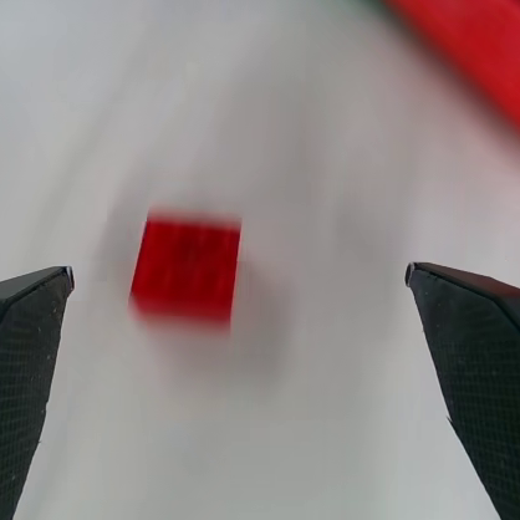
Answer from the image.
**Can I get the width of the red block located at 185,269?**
About 31 mm

